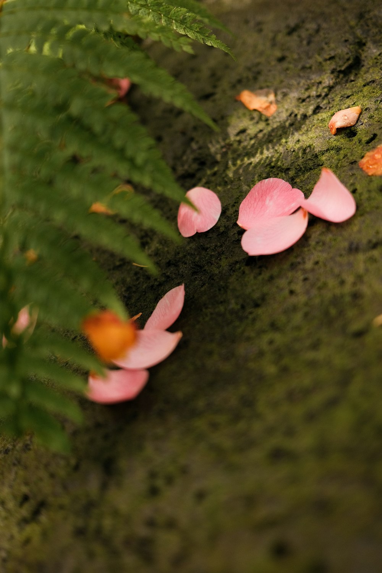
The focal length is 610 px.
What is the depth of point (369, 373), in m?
0.148
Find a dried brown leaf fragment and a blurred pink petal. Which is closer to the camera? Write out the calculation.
Dried brown leaf fragment: pixel (259, 101), depth: about 23.5 cm
Blurred pink petal: pixel (268, 201), depth: about 19.9 cm
Comparison: 19.9 < 23.5
Answer: blurred pink petal
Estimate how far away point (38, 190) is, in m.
0.166
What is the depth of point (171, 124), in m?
0.256
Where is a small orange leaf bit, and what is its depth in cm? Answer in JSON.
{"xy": [109, 334], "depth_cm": 16.6}
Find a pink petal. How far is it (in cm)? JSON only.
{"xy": [149, 349], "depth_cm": 17.7}
